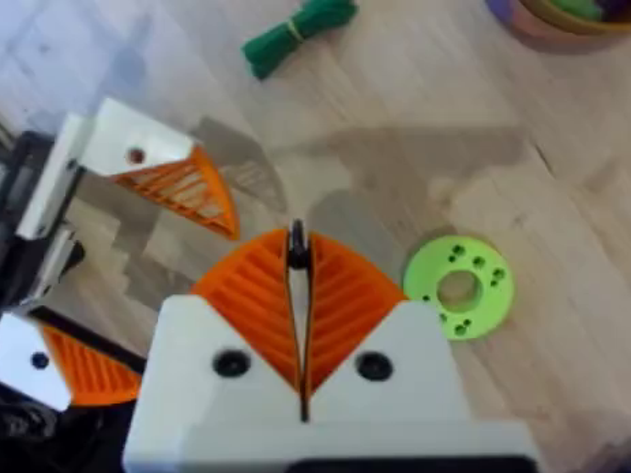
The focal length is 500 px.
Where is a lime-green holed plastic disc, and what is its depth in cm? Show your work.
Location: (454, 252)
Edge pixels: (425, 245), (501, 324)
Size in the image = √((501 - 425)² + (324 - 245)²) = 110 px
Physical size ≈ 9.3 cm
Depth = focal length · physical size / size in the image = 500 · 9.3 / 110 = 42.3 cm
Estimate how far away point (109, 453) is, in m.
0.41
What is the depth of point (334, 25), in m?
0.40
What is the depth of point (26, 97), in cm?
45.0
